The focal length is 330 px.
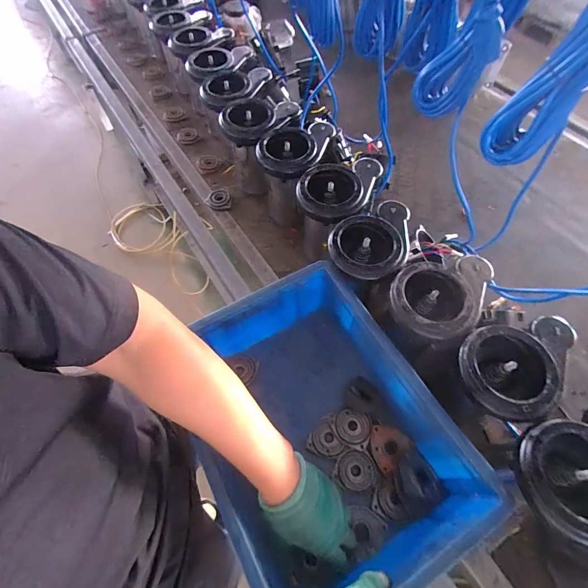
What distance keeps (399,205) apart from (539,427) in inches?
14.60

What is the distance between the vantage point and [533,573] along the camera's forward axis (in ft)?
1.564

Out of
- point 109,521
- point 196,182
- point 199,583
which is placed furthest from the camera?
point 196,182

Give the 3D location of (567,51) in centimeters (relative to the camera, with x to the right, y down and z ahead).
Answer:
(26.1, -23.1, 31.3)

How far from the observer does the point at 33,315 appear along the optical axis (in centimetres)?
22.3

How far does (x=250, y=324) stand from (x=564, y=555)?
0.569 m

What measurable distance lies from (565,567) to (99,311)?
0.663 m

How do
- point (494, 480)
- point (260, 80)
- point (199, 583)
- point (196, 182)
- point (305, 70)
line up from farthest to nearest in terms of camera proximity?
point (305, 70)
point (196, 182)
point (260, 80)
point (199, 583)
point (494, 480)

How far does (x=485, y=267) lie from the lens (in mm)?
486

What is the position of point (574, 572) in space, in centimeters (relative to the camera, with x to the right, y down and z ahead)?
(37.5, 37.2, 44.0)

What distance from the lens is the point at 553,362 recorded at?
40.7 centimetres

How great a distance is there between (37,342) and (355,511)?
456 millimetres

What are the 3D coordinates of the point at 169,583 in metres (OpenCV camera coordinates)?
(-0.151, 0.353, 0.401)

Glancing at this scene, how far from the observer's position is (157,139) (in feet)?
3.099

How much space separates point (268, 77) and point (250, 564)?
2.871ft

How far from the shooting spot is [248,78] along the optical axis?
732 mm

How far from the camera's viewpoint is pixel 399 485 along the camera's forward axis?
0.504m

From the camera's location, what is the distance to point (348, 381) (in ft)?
1.853

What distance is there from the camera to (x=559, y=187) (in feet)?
2.930

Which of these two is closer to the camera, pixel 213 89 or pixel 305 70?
pixel 213 89

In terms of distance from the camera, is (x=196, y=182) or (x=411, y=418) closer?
(x=411, y=418)

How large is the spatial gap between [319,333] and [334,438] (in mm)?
186

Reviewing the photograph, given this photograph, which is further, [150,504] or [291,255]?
[291,255]
